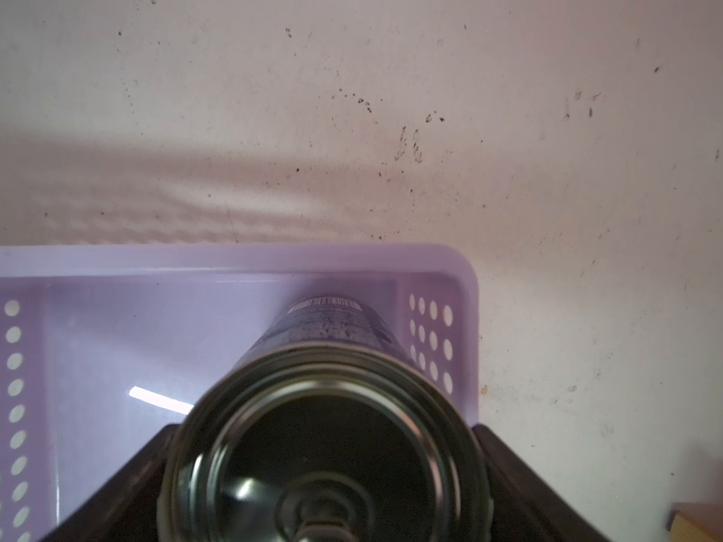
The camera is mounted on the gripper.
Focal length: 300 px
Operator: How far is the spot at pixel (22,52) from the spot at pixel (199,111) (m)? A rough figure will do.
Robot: 0.12m
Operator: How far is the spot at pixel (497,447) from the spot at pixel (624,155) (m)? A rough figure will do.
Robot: 0.24m
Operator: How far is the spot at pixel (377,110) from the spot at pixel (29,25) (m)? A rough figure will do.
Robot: 0.23m
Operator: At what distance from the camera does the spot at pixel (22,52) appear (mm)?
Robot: 173mm
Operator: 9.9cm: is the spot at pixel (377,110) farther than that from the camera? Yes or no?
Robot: yes
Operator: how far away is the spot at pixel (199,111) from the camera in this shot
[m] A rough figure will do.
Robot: 0.19m
